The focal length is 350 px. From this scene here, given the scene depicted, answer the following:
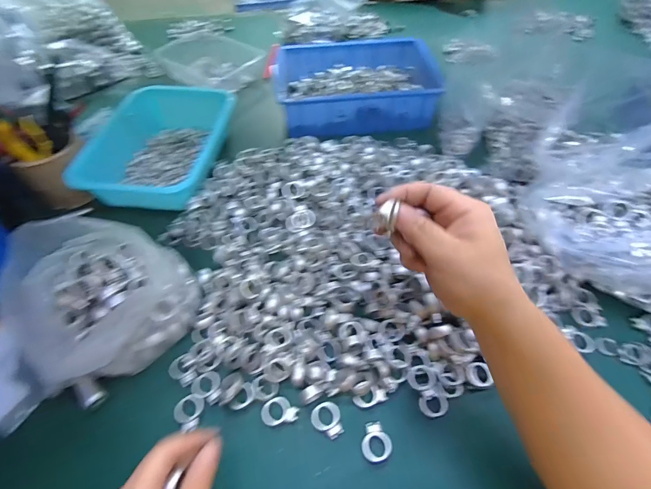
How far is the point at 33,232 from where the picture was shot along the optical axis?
1.279 feet

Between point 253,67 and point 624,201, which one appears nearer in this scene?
point 624,201

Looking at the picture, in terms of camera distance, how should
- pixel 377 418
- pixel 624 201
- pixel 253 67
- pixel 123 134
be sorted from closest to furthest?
pixel 377 418 < pixel 624 201 < pixel 123 134 < pixel 253 67

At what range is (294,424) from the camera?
1.186ft

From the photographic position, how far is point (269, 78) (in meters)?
0.79

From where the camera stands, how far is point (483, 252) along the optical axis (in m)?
0.24

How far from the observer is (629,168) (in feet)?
1.51

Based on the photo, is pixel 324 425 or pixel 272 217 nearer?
pixel 324 425

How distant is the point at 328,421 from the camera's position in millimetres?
360

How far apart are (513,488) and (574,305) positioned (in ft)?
0.73

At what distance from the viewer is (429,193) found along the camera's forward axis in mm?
258

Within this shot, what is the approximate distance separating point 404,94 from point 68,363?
0.61 metres

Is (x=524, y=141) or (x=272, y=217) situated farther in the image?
(x=524, y=141)

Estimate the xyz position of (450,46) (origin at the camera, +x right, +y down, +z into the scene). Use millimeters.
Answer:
(306, -482, 851)

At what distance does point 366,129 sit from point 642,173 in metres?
0.41

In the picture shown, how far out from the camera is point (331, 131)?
67.2 cm

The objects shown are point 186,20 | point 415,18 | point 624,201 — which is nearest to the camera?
point 624,201

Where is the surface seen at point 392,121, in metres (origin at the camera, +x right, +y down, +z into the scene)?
(0.125, -0.229, 0.652)

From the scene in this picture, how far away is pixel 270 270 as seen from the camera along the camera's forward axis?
0.46 metres

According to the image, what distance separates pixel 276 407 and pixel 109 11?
0.93 metres

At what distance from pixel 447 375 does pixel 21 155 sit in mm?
615

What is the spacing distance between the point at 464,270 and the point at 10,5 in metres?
0.81

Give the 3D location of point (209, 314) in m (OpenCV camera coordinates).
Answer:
(-0.141, 0.085, 0.423)
